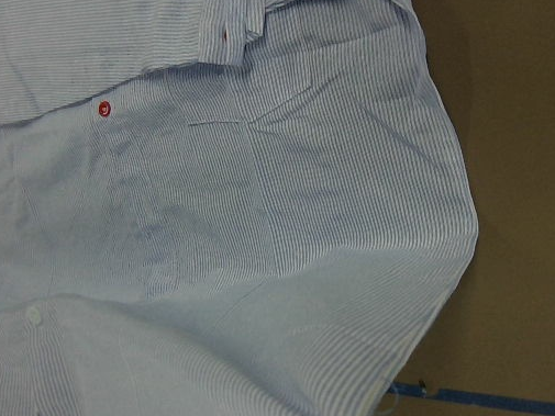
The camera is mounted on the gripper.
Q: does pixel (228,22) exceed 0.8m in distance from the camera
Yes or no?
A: no
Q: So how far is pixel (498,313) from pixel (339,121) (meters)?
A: about 0.159m
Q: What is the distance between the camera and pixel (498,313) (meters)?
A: about 0.317m
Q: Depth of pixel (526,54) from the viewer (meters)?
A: about 0.267m
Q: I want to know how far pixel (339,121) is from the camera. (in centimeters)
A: about 32.8cm
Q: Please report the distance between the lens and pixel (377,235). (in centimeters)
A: about 33.7cm
